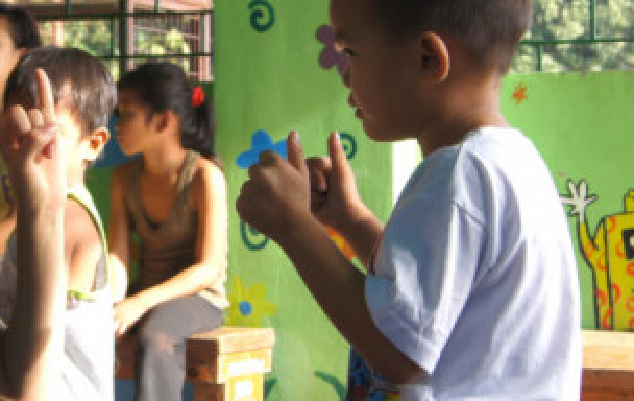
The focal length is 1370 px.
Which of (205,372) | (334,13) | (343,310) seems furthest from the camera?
(205,372)

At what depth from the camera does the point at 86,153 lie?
3.32m

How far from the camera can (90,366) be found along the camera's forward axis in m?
2.98

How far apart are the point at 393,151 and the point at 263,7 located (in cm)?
70

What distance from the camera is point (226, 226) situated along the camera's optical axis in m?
4.87

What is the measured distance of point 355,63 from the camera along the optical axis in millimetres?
1759

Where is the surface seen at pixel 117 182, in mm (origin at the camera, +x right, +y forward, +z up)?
(-733, 5017, 64)

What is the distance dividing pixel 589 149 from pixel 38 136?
313cm

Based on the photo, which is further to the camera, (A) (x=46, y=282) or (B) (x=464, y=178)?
(A) (x=46, y=282)

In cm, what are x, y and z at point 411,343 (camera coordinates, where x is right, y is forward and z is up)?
(10, 147, -15)

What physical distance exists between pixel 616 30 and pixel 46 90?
338 cm

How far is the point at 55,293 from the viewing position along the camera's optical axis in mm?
1806

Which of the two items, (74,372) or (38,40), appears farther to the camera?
(38,40)

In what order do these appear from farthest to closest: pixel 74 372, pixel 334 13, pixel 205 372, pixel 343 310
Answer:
pixel 205 372 > pixel 74 372 > pixel 334 13 > pixel 343 310

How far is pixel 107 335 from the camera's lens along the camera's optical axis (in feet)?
10.1

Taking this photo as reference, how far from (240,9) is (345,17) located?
311cm

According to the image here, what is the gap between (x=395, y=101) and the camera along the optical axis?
5.68 feet

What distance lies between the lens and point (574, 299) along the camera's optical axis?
1617mm

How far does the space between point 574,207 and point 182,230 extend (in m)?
1.33

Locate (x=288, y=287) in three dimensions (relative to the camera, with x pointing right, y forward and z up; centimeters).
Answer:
(-10, 482, -30)

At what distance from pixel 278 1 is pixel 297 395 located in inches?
54.0

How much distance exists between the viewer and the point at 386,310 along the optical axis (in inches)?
57.9

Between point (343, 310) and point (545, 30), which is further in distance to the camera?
point (545, 30)
